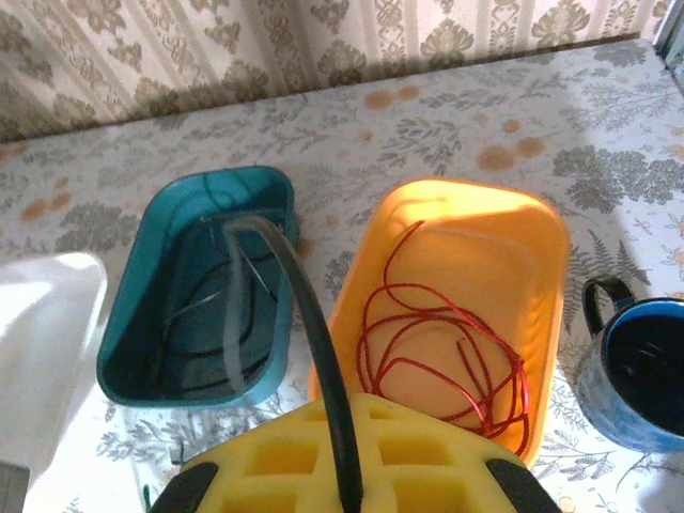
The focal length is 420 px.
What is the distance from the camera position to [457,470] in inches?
2.39

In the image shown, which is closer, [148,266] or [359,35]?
[148,266]

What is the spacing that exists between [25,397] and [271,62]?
49.0cm

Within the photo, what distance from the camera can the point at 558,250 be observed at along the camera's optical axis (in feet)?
1.105

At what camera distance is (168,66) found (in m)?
0.574

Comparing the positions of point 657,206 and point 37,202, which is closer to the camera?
point 657,206

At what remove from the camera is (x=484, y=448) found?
0.066 m

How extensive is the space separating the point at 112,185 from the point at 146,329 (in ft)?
0.861

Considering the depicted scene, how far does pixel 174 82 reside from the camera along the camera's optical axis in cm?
59.5

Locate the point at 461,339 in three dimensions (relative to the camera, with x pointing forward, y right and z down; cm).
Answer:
(36.4, 10.1, 7.3)

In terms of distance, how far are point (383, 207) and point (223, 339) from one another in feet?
0.661

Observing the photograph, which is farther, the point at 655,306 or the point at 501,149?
the point at 501,149

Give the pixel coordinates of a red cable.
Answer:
[449,342]

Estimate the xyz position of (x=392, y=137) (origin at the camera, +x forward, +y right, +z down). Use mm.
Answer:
(512, 58, -146)

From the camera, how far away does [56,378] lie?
0.425 m

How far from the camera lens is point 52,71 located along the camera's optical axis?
0.581 meters

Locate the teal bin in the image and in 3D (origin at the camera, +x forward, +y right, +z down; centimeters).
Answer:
(128, 342), at (38.5, -20.1, 8.0)

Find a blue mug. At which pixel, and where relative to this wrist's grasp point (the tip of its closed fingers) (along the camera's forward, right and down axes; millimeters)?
[641,374], offset (226, 228, 56)

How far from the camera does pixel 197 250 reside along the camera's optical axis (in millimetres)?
474

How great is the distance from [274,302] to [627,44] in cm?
53.6
